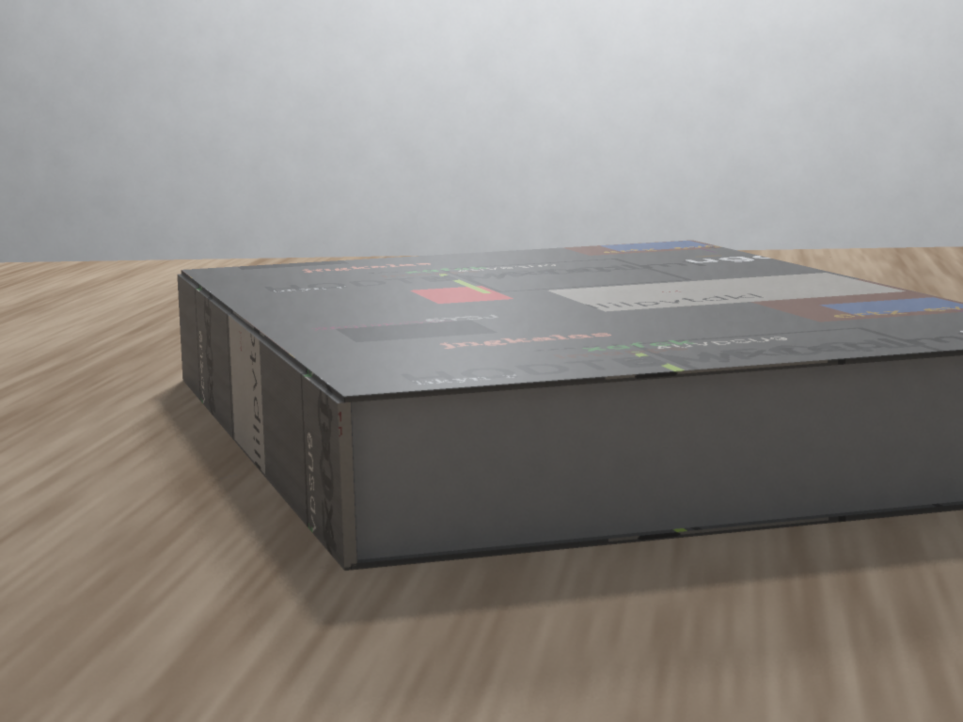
Distance (point column 404, row 488, the book at column 576, row 396): 3.1cm
d_depth(point column 330, row 221, point column 440, row 437): 265.5cm
the book at column 576, row 396 range from camera: 32.0cm
dist point column 757, row 321 to point column 330, row 221: 261.7cm
depth reading for point column 874, row 473: 33.6cm
point column 440, row 437 / point column 219, row 257 distance: 273.1cm
